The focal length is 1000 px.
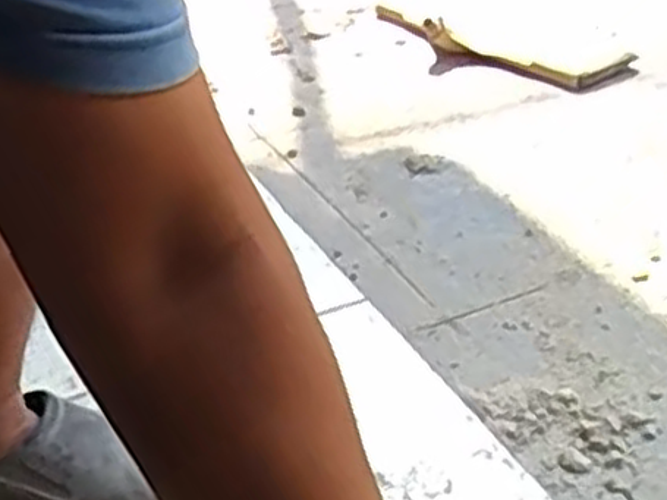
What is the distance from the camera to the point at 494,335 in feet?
2.682

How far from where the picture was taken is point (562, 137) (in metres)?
1.152

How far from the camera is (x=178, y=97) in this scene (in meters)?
0.348

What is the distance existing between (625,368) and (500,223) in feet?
0.797

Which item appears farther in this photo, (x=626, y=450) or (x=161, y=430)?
(x=626, y=450)

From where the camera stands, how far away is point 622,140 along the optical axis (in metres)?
1.149

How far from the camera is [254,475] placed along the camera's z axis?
0.366 meters

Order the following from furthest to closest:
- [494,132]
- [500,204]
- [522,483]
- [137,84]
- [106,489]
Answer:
[494,132] → [500,204] → [522,483] → [106,489] → [137,84]

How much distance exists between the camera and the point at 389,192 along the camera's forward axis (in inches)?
40.61

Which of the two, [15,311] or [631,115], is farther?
[631,115]

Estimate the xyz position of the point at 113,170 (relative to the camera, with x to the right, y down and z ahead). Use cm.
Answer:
(-7.5, -2.7, 34.6)

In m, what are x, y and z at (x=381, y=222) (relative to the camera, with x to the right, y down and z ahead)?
(0.048, -0.028, 0.989)

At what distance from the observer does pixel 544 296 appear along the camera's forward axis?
2.817ft

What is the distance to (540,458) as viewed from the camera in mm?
689

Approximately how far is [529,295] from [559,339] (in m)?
0.069

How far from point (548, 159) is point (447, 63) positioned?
0.914 feet

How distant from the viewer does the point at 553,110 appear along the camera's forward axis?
1205 millimetres

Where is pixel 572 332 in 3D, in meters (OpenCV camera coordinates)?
(0.197, 0.068, 0.816)

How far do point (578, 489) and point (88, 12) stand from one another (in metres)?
0.495

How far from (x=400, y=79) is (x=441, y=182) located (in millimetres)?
343

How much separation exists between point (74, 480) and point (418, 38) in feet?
3.170

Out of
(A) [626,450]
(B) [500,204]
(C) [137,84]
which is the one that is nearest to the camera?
(C) [137,84]

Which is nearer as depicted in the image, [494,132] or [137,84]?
[137,84]
